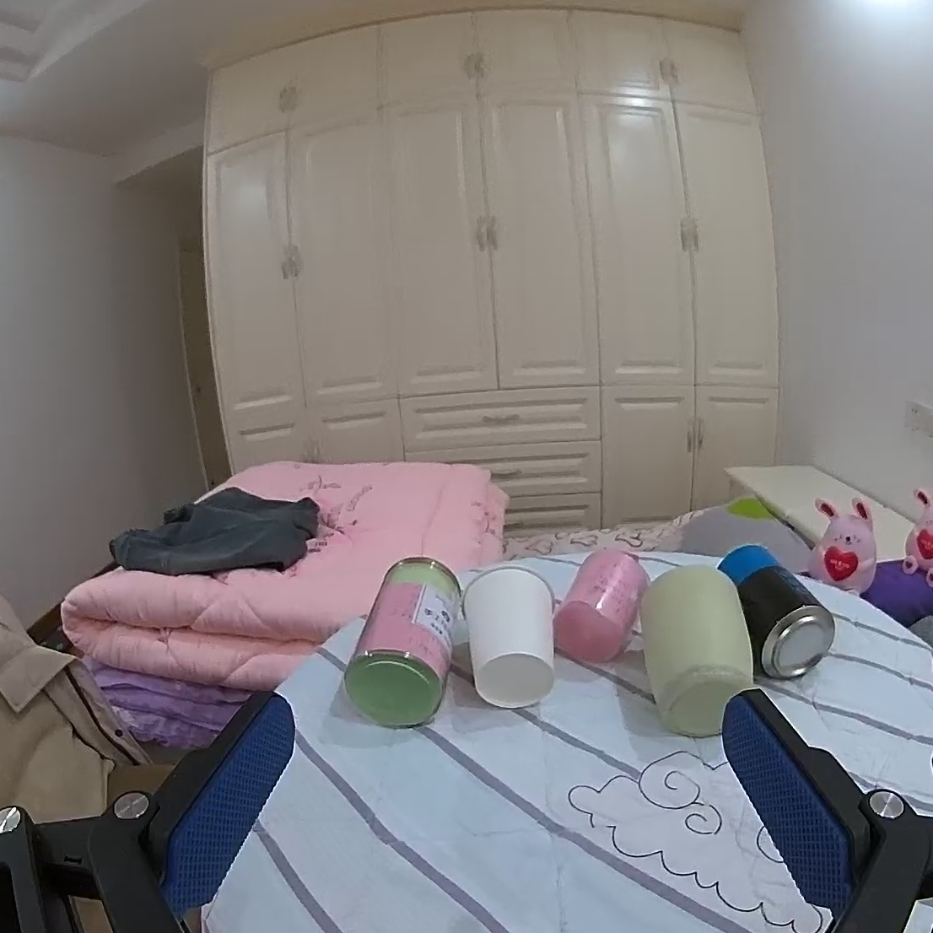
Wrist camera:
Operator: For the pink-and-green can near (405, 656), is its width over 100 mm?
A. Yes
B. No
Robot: B. No
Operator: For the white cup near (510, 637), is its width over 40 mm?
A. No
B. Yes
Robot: B. Yes
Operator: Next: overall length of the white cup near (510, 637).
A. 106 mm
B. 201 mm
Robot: A. 106 mm
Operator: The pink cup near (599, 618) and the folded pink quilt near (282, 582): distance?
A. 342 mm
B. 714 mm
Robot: B. 714 mm
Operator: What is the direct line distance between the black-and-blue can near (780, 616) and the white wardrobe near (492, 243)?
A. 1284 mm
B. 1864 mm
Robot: B. 1864 mm
